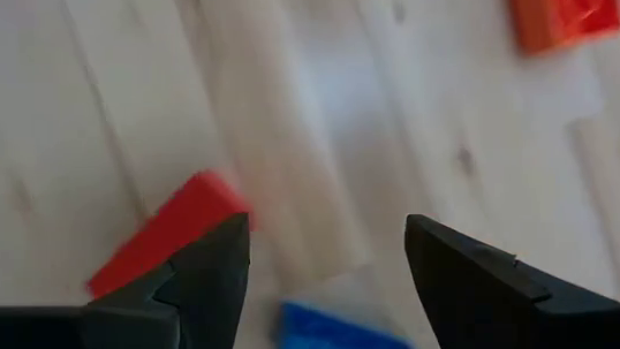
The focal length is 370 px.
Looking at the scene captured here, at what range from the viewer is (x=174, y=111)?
157 mm

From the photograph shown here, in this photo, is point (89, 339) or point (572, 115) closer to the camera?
point (89, 339)

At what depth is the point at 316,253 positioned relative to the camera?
0.556ft

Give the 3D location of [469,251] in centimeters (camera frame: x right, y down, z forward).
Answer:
(3.3, 1.6, 7.9)

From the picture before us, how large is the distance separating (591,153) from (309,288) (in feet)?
0.483

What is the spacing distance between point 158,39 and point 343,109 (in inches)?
3.34

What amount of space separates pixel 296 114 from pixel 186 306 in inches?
4.49

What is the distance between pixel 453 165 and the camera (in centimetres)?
17.2

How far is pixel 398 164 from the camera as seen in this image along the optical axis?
0.556 ft

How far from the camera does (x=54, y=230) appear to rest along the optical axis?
157 mm

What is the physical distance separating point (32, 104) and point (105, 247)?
0.068 m

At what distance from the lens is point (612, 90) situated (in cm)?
17.7

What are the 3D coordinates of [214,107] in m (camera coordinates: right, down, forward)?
(-0.041, -0.029, 0.159)

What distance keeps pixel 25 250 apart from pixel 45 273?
0.042 feet

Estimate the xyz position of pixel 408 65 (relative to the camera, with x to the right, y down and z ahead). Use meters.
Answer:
(0.044, -0.049, 0.166)

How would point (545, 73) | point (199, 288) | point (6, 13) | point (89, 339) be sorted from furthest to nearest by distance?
point (545, 73), point (6, 13), point (199, 288), point (89, 339)

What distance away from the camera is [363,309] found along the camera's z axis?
17.4 centimetres

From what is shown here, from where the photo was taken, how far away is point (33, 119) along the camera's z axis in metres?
0.151

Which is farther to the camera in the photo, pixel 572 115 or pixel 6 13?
pixel 572 115

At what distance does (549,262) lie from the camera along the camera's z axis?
0.182 metres

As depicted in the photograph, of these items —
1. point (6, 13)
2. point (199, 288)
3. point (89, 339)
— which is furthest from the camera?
point (6, 13)

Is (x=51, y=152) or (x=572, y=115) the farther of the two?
(x=572, y=115)

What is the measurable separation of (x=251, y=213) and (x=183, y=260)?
0.300 feet
